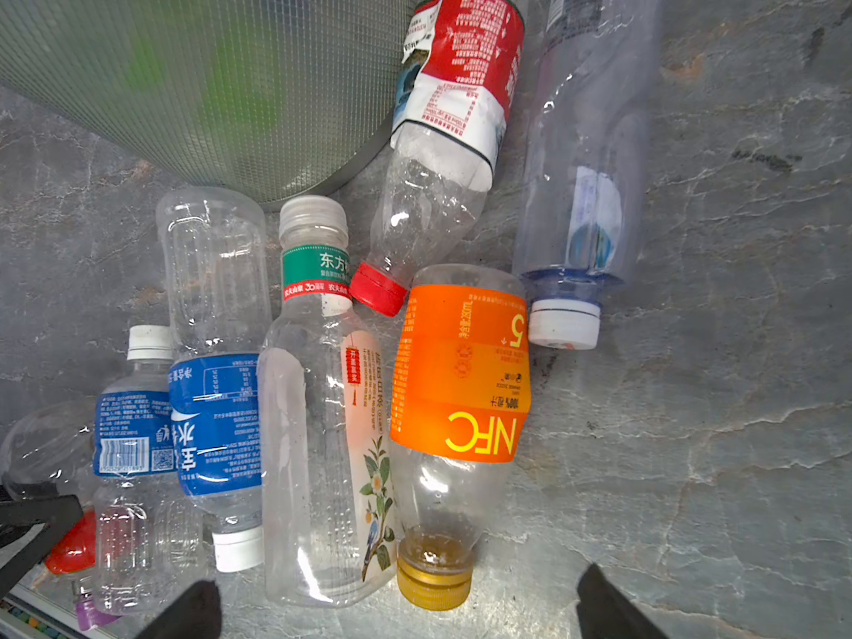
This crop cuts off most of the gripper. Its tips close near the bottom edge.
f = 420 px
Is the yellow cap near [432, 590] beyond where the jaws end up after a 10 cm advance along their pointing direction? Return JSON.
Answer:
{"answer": false}
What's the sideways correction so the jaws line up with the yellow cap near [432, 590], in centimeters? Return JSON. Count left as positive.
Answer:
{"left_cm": -1.9}
